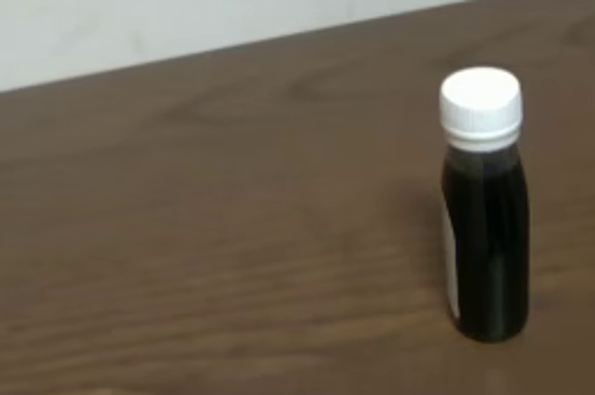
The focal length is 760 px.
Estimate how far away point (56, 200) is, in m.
0.459
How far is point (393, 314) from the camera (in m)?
0.342
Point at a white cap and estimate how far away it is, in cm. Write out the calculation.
Pixel: (482, 89)
Opposite edges: (440, 109), (521, 109)
Size in pixels = 521 − 440 = 81 px
Physical size ≈ 3.0 cm
Distance = focal length × physical size ÷ size in pixels = 760 × 3.0 ÷ 81 = 28.1 cm
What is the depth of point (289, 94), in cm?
53.6
